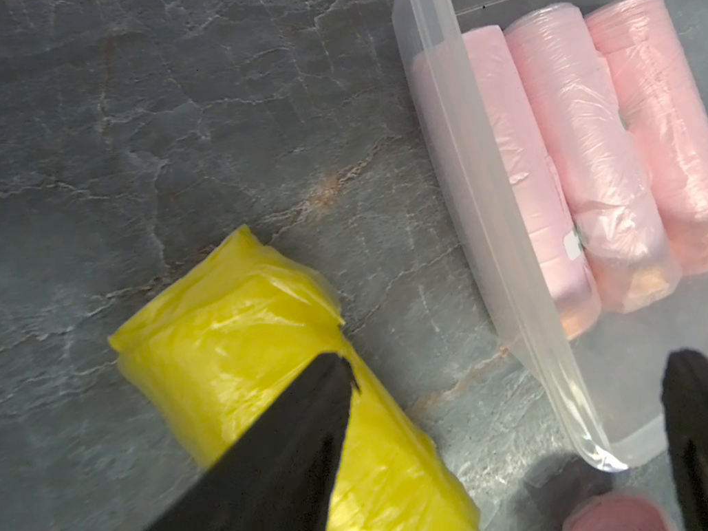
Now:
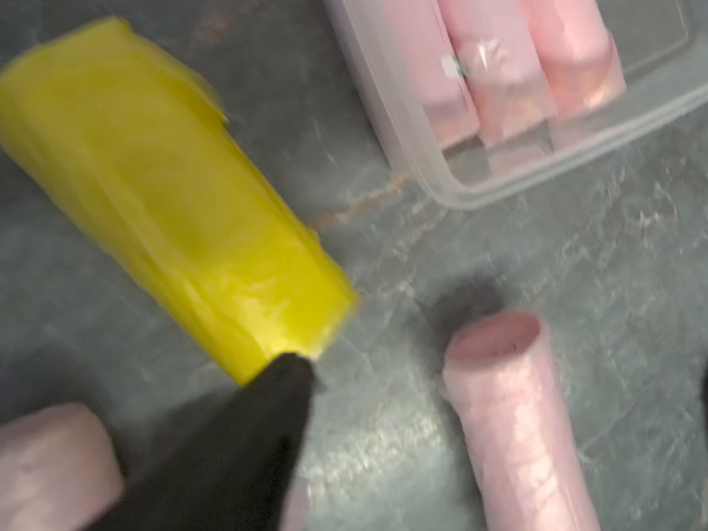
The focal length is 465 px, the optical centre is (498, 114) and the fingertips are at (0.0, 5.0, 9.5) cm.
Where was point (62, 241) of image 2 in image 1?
[175, 453]
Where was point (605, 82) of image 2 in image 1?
out of view
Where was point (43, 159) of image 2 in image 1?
[167, 403]
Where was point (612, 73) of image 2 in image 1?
out of view
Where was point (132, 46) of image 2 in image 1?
[257, 265]
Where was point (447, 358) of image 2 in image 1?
out of view
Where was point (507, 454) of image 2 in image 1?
out of view
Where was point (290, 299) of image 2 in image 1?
out of view
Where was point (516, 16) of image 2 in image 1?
[637, 175]
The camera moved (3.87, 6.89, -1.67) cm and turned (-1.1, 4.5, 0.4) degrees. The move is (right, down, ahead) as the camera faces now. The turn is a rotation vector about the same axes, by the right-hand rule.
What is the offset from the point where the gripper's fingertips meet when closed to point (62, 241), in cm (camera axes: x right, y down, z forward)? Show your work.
Match in image 1: (175, 453)
Lens distortion: small
Without the rotation = (175, 453) rotated by (1.1, -4.5, -0.4) degrees = (125, 462)
Parallax in y = 462 - 241 = 221 px
Pixels from centre = 462 - 114 = 348 px
Depth = (focal length * move down - pixels from centre * move ahead) / parallax = (465 * 6.89 - 348 * (-1.67)) / 221 = (3203.85 - (-581.16)) / 221 = 3785.01 / 221 = 17.1 cm
Right of the camera ≈ -16.1 cm
Down from the camera ≈ 4.4 cm
From the fingertips = (right, down, depth) - fingertips = (-16.1, 4.4, 17.1) - (0.0, 5.0, 9.5) = (-16.1, -0.6, 7.6) cm
If I closed now, would that point be between the fingertips? no
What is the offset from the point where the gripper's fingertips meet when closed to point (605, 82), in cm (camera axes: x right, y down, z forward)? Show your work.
Match in image 1: out of view, so can't triangulate
Depth by eye ≈ 25.3 cm
Right of the camera ≈ 5.9 cm
Down from the camera ≈ -1.6 cm
From the fingertips = (right, down, depth) - fingertips = (5.9, -1.6, 25.3) - (0.0, 5.0, 9.5) = (5.9, -6.6, 15.8) cm
If I closed now, would that point be between the fingertips? no
